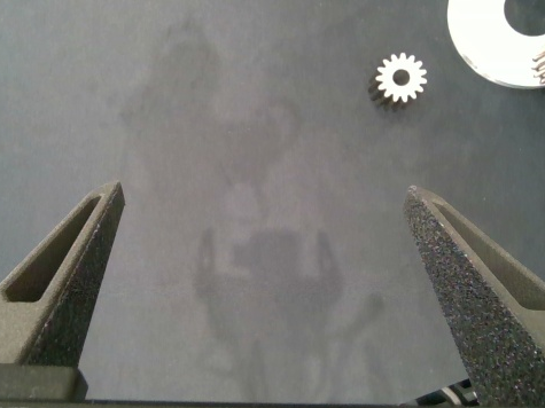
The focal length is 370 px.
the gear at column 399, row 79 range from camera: 328 millimetres
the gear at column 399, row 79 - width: 41 millimetres
